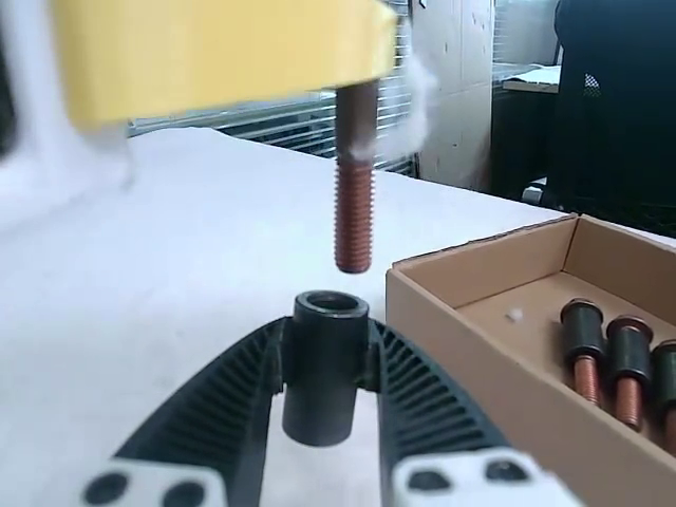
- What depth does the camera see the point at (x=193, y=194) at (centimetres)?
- about 50.9 cm
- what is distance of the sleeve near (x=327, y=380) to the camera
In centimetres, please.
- about 12.1 cm
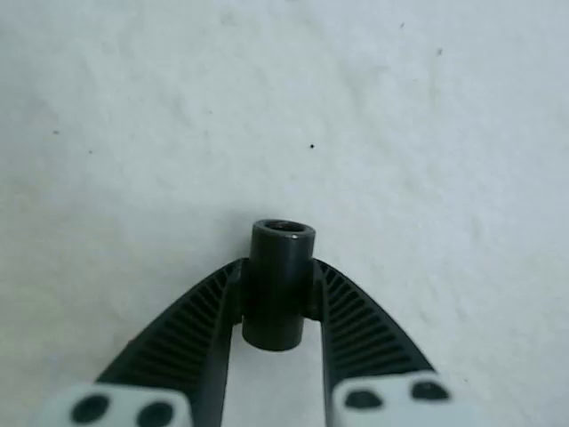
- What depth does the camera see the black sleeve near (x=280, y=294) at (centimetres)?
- about 11.5 cm
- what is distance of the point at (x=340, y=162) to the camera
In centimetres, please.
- about 12.8 cm
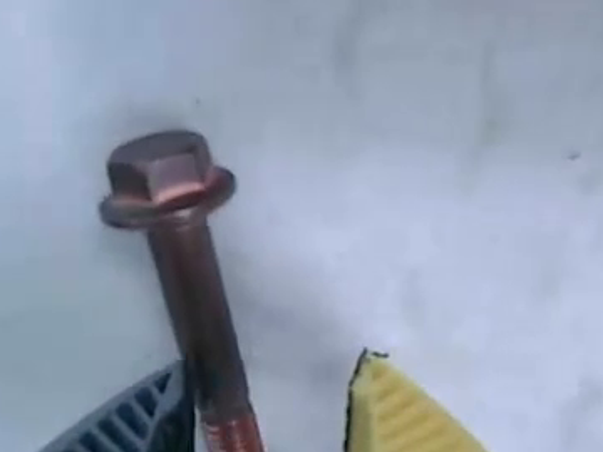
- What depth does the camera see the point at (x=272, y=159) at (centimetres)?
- about 14.0 cm
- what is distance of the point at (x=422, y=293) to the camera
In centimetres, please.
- about 14.9 cm
